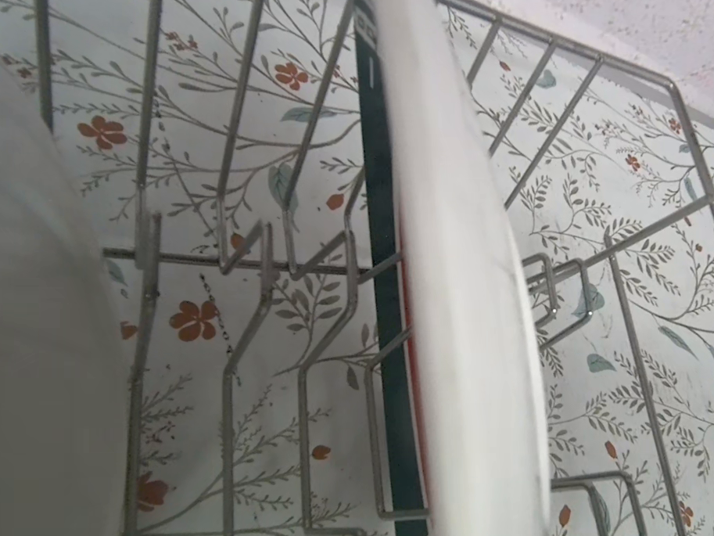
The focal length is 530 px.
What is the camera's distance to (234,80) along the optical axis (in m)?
0.285

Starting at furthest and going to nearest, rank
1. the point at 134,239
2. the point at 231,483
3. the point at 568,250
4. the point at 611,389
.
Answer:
the point at 568,250, the point at 611,389, the point at 134,239, the point at 231,483

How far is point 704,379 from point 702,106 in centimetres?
33.0

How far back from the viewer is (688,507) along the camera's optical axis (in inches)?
10.55

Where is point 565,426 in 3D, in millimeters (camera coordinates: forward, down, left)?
(264, 81, -113)

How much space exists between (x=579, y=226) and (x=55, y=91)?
27.4cm

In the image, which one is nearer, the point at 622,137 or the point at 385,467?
the point at 385,467

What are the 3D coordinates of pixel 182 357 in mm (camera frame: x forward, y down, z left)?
(224, 33, 62)

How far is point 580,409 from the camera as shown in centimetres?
27.2

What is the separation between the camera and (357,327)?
0.823ft

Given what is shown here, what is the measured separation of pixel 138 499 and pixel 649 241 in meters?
0.338

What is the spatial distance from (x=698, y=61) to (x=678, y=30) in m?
0.049

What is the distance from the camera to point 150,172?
0.828 ft

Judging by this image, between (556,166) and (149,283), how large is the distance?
0.827 feet

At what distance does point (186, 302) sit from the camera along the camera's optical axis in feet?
0.766

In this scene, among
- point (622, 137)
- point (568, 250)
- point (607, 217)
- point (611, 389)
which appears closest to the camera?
point (611, 389)

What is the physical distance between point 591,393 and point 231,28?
26.2cm

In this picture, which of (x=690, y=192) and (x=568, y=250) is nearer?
(x=568, y=250)

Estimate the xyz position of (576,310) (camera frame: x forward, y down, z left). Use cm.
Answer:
(30.0, 2.4, -13.5)

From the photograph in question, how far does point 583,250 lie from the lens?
12.68 inches

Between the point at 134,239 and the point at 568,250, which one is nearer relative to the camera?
the point at 134,239

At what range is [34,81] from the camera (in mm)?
253

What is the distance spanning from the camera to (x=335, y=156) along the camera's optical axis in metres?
0.286
